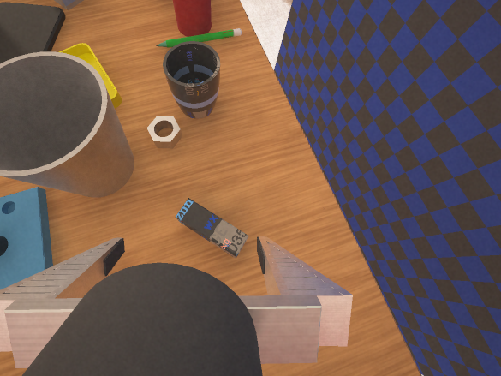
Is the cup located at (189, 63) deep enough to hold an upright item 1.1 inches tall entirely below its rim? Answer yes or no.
Yes.
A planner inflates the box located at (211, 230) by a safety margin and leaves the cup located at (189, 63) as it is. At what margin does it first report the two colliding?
3.2 inches.
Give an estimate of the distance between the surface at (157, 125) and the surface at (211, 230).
4.3 inches.
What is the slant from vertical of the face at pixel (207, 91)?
2 deg.
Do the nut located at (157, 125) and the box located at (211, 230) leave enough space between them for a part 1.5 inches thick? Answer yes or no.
Yes.
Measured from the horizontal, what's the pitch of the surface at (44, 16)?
0 deg.
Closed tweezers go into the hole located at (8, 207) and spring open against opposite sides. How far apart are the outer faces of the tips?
0.4 inches.
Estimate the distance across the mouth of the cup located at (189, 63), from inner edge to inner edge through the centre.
1.6 inches.
